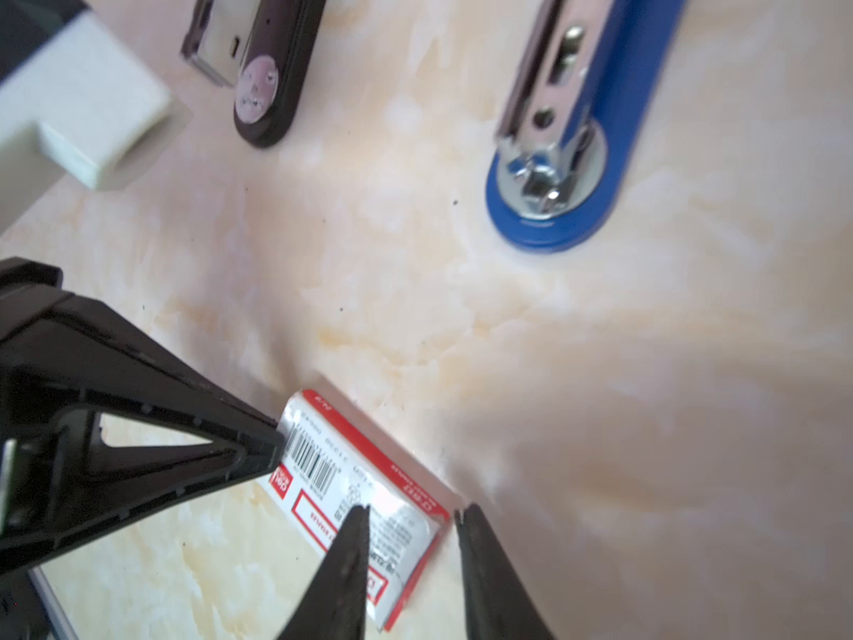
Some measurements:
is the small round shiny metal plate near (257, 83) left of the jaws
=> yes
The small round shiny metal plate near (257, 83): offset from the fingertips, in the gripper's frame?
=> 6.8 centimetres to the left, 10.4 centimetres up and 13.1 centimetres forward
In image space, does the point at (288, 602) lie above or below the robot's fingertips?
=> below
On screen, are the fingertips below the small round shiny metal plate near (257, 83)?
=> yes
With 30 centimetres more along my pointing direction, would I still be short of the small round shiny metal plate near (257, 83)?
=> no
